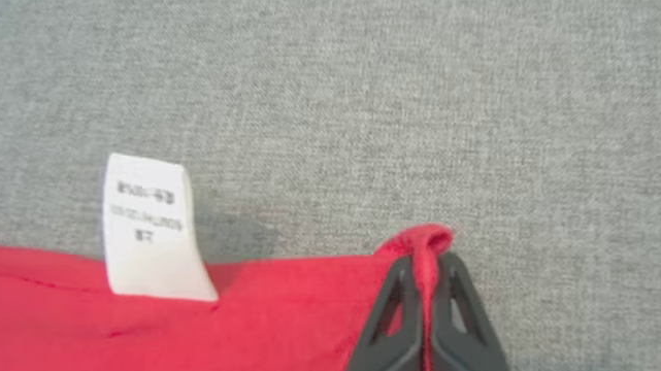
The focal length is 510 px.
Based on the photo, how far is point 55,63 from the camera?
0.562 feet

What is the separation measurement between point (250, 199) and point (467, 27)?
0.249 feet

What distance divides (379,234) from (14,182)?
0.350 feet

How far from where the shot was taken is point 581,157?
0.119m

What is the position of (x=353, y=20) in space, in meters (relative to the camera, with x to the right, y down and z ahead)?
(0.007, -0.047, 0.151)

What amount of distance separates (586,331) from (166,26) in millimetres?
147

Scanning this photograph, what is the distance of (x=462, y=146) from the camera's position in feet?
0.416

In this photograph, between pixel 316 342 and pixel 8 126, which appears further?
pixel 8 126

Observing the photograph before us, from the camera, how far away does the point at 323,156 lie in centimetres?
13.5

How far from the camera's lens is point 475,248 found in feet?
0.381

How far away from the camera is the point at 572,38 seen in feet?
0.433

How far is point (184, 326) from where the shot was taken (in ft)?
0.401

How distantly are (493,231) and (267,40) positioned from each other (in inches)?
3.38

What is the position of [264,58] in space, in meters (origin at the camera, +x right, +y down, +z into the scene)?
(-0.018, -0.036, 0.153)

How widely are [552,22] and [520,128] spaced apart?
0.113 ft

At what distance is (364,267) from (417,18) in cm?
7.4

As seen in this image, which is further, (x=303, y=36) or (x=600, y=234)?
(x=303, y=36)

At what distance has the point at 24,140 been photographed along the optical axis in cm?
16.2

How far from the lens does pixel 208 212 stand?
0.137 m

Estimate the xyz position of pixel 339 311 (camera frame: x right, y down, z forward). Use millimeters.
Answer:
(2, 29, 115)

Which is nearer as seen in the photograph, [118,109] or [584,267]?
[584,267]
